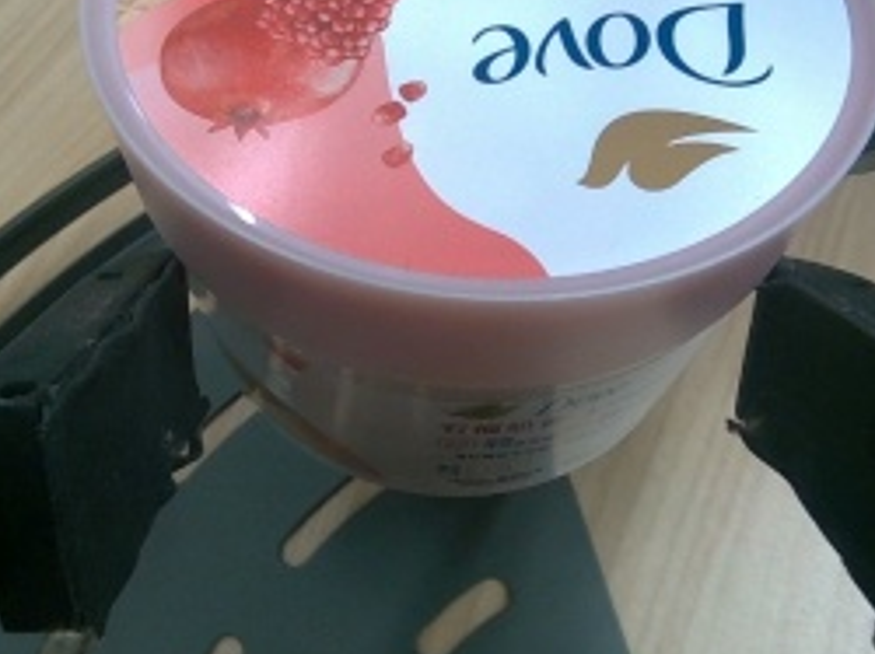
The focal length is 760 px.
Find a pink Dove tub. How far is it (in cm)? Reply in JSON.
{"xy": [495, 124], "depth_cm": 7.0}
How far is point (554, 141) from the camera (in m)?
0.069
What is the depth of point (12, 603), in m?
0.070
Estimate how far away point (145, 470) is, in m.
0.083
